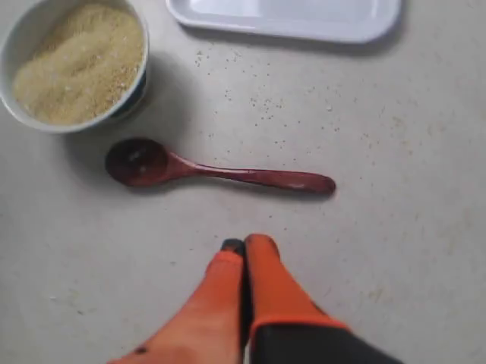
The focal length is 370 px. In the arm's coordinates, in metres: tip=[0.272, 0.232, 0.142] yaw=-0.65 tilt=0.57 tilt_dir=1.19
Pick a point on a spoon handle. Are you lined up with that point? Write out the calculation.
Spoon handle: pixel (298, 181)
Going straight down, the gripper lands at: (275, 252)
Offset right in the image: about 0.017 m
Offset up in the image: about 0.051 m
Image right, in the arm's axes = (cos(yaw), sin(yaw)) = (cos(-0.65), sin(-0.65)) = (0.796, -0.605)
Image up, in the arm's axes = (-sin(yaw), cos(yaw)) = (0.605, 0.796)
Move = offset right * image right + offset up * image up = 0.017 * (0.796, -0.605) + 0.051 * (0.605, 0.796) = (0.044, 0.030) m
Target = tip + move = (0.272, 0.232) + (0.044, 0.030) = (0.316, 0.262) m
Distance to move = sqrt(0.044^2 + 0.030^2) = 0.053 m
Lined up (within 0.02 m)? 0.053 >= 0.02, so no
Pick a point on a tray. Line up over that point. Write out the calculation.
Tray: pixel (331, 20)
Going straight down, the gripper lands at: (275, 252)
Offset right in the image: about 0.044 m
Offset up in the image: about 0.184 m
Image right, in the arm's axes = (cos(yaw), sin(yaw)) = (cos(-0.65), sin(-0.65)) = (0.796, -0.605)
Image up, in the arm's axes = (-sin(yaw), cos(yaw)) = (0.605, 0.796)
Move = offset right * image right + offset up * image up = 0.044 * (0.796, -0.605) + 0.184 * (0.605, 0.796) = (0.146, 0.120) m
Target = tip + move = (0.272, 0.232) + (0.146, 0.120) = (0.418, 0.352) m
Distance to move = sqrt(0.146^2 + 0.120^2) = 0.189 m
Lined up to begin with (within 0.02 m)? 0.189 >= 0.02, so no
